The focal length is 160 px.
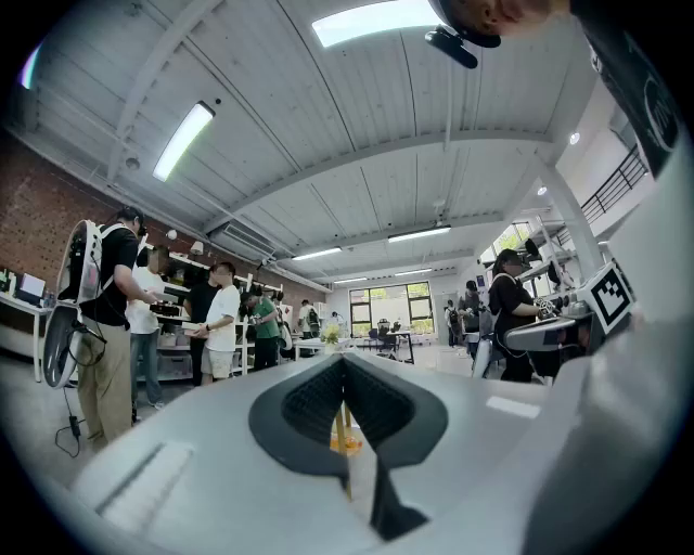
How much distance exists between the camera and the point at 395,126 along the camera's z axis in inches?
53.33

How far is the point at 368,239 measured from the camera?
3.51 metres

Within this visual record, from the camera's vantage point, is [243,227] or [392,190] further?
[243,227]

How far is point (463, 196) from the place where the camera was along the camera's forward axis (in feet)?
7.62

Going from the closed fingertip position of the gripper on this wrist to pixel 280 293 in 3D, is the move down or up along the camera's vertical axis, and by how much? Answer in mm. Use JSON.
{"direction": "down", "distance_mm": 431}

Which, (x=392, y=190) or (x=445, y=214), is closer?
(x=392, y=190)

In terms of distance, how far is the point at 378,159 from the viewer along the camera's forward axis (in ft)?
5.28

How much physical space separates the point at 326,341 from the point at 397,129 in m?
2.20

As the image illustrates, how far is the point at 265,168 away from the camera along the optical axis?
181.9 centimetres

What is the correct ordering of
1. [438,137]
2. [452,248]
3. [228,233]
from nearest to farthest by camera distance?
[438,137], [228,233], [452,248]

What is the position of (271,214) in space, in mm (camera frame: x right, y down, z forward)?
(-1291, -1091, 2756)

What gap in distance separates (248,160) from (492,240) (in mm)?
5852

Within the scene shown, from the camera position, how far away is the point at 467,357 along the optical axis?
118.43 inches

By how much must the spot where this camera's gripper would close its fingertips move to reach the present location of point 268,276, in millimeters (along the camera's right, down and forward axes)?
(-2053, 43, 4182)

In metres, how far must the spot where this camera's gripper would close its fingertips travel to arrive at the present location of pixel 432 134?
2.27

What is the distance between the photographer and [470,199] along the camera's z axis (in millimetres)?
2377

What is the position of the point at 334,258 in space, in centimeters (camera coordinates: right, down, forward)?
(-23.0, -44.8, 482.9)

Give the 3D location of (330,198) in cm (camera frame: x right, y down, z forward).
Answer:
(-19.4, -121.0, 249.8)

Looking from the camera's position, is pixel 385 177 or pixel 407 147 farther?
pixel 385 177

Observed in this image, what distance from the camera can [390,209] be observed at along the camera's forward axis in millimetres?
2760

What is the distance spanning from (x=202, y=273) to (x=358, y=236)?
3.09m

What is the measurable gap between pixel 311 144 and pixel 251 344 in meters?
3.49

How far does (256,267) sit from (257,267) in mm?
38

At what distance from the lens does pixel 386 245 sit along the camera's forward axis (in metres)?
4.11

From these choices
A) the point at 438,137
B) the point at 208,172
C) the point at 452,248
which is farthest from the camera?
the point at 452,248

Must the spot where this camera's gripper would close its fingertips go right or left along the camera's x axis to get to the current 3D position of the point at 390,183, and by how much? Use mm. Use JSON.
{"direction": "right", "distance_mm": 714}

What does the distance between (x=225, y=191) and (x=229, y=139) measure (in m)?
0.95
